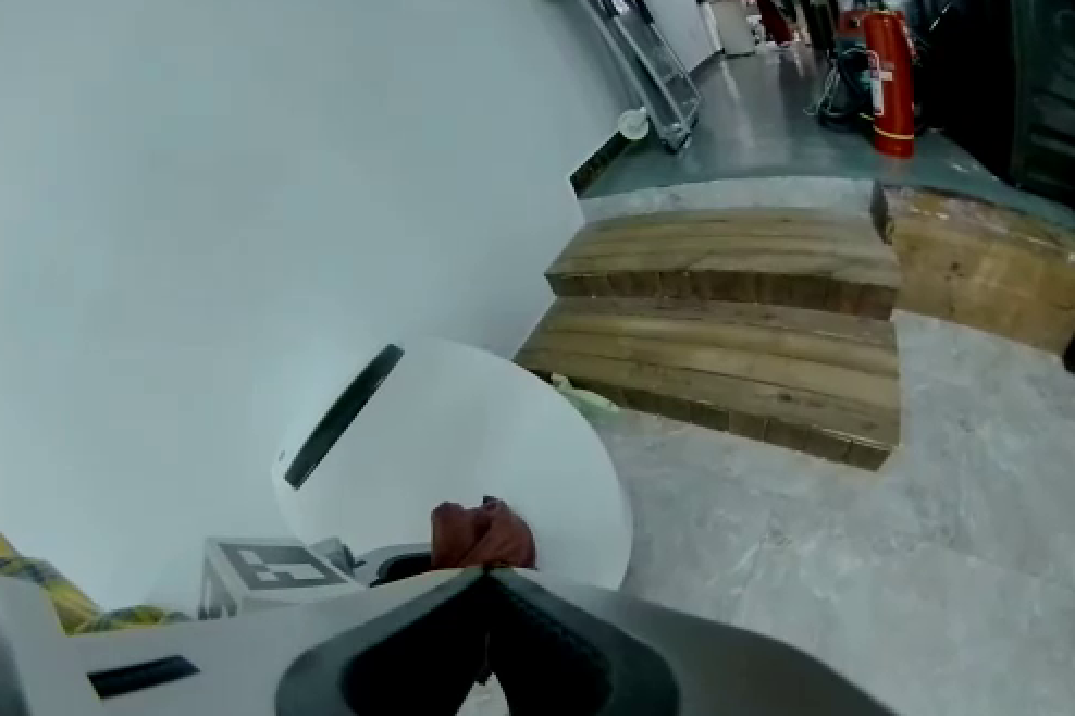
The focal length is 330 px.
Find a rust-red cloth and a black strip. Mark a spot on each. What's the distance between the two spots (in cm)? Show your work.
Rust-red cloth: at (484, 534), depth: about 24.1 cm
Black strip: at (364, 388), depth: about 54.1 cm
Difference across the image: about 24.6 cm
Depth difference = 54.1 - 24.1 = 30.0 cm
Total distance = sqrt(difference across the image^2 + depth difference^2) = sqrt(24.6^2 + 30.0^2) = 38.8 cm
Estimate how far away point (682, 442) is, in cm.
71.1
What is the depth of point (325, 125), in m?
0.554
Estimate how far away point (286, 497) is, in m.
0.488
